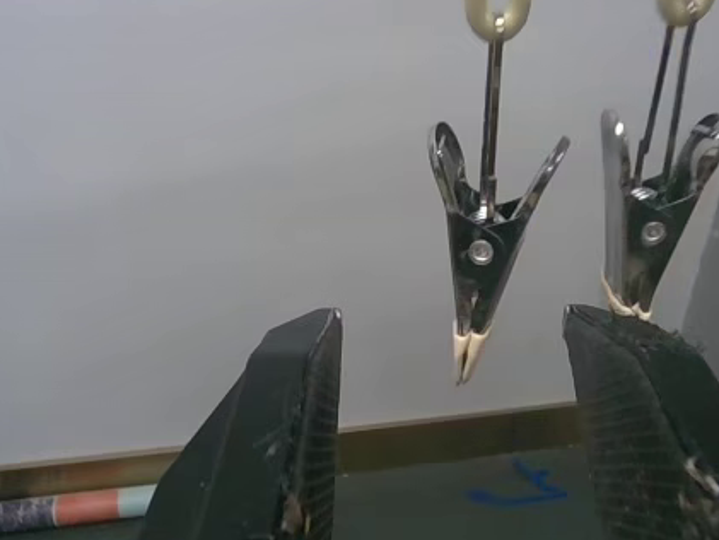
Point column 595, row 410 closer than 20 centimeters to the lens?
yes

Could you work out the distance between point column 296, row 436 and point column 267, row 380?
around 1.0 centimeters

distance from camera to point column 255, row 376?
around 7.9 centimeters

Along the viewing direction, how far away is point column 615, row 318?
around 9.6 centimeters

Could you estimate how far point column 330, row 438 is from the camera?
around 8.3 centimeters

